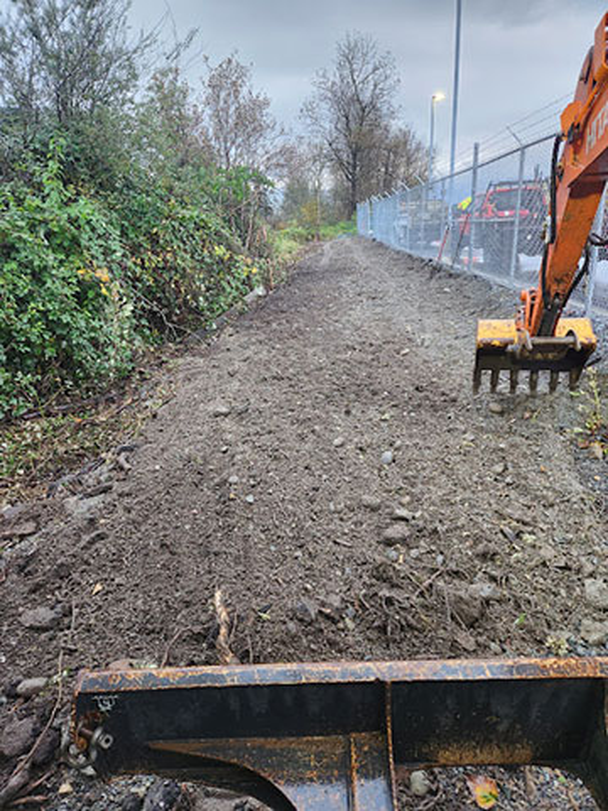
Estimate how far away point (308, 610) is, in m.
2.033
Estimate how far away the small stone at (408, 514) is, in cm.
257.8
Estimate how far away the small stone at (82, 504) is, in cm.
290.2
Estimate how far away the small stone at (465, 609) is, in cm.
204.3
